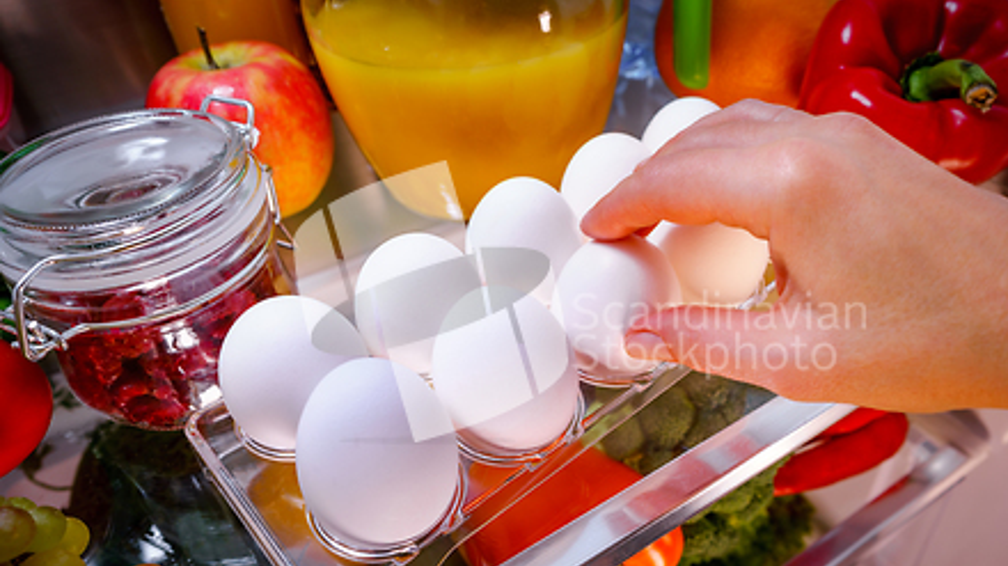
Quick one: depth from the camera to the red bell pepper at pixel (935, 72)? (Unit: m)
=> Roughly 0.379 metres.
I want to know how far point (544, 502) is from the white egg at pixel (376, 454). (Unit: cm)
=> roughly 6.9 centimetres
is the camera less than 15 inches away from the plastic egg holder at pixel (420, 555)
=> yes
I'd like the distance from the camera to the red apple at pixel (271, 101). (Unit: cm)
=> About 35.2 centimetres from the camera.
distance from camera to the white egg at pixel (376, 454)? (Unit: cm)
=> I'd estimate 23.2 centimetres.
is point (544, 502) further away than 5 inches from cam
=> yes
